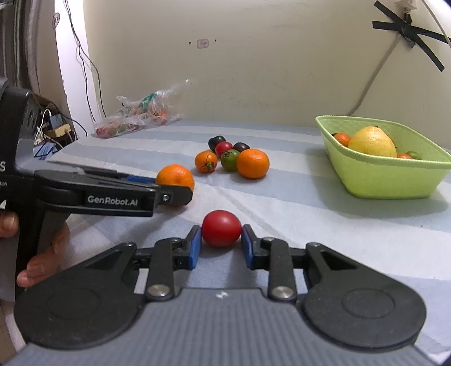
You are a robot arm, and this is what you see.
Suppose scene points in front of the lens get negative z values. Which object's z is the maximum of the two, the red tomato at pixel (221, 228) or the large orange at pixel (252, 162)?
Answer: the red tomato
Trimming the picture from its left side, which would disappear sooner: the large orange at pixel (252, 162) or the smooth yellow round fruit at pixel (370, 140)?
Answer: the large orange
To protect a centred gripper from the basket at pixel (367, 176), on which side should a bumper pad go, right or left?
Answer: right
